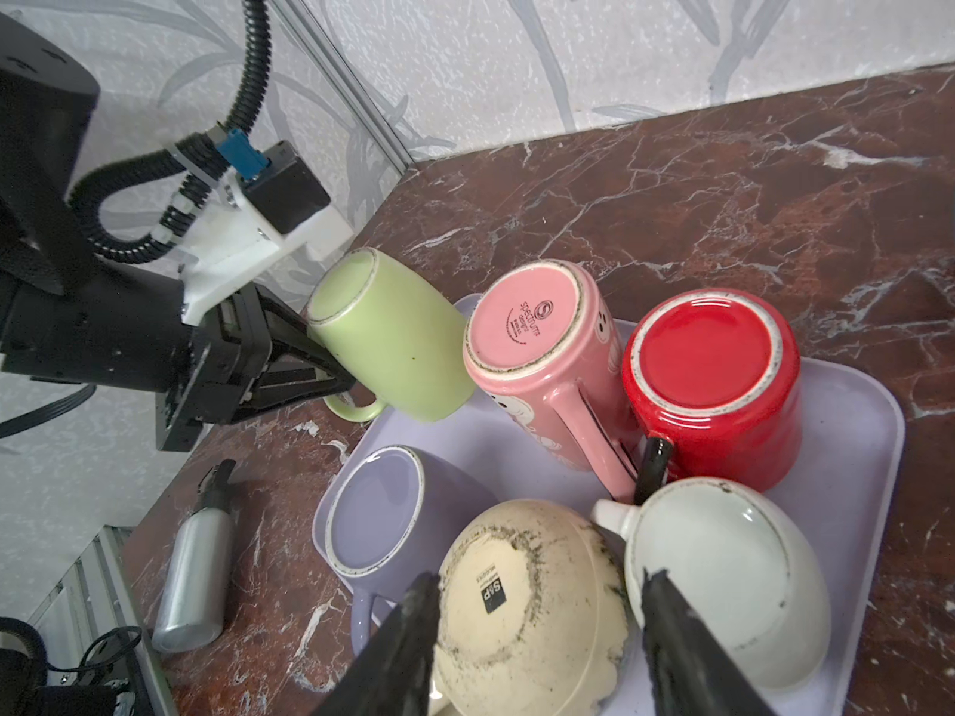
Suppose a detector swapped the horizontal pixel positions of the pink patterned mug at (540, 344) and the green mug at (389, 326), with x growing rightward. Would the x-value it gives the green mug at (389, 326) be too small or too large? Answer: Too large.
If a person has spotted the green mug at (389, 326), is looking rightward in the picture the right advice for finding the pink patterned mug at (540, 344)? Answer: Yes.
